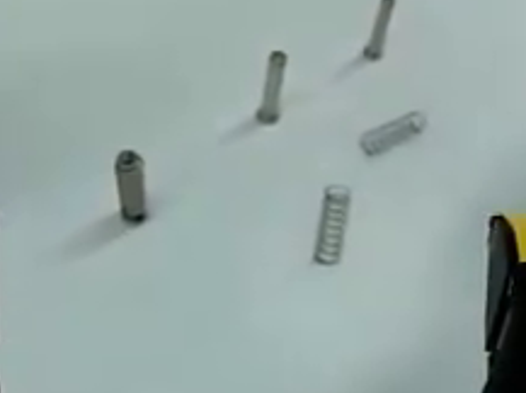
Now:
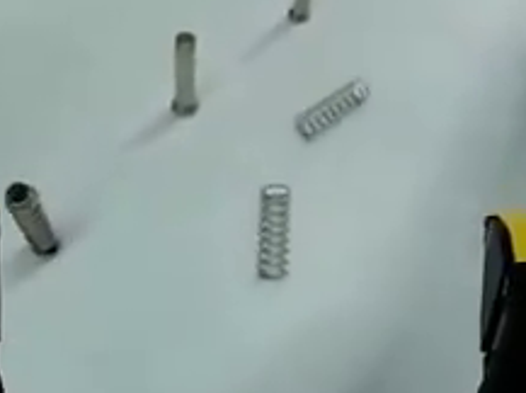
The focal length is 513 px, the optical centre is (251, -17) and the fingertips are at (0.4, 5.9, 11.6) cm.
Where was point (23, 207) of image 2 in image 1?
[128, 170]
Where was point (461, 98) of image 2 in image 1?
[506, 136]
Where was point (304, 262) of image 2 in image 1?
[355, 255]
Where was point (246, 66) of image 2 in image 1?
[323, 90]
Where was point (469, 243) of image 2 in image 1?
[479, 248]
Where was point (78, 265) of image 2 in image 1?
[158, 236]
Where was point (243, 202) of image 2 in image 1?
[308, 199]
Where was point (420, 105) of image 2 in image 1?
[470, 139]
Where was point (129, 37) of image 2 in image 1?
[216, 59]
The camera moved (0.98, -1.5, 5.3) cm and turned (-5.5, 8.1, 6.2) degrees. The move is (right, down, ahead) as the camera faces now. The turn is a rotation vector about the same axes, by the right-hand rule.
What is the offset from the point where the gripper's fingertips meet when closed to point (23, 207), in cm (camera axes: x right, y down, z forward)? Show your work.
Same point in image 1: (128, 170)
Lens distortion: too large to triangulate
Depth ≈ 18.6 cm
Right of the camera ≈ -9.6 cm
Down from the camera ≈ 9.4 cm
Offset = (right, down, depth) - fingertips = (-9.6, 9.4, 18.6) - (0.4, 5.9, 11.6) = (-10.0, 3.5, 7.0) cm
Between the fingers? no
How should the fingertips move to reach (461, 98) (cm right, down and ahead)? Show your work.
Same point in image 1: (506, 136)
Lens distortion: too large to triangulate
Depth ≈ 32.7 cm
Right of the camera ≈ 14.5 cm
Down from the camera ≈ 7.9 cm
Offset = (right, down, depth) - fingertips = (14.5, 7.9, 32.7) - (0.4, 5.9, 11.6) = (14.1, 2.0, 21.1) cm
Between the fingers? no
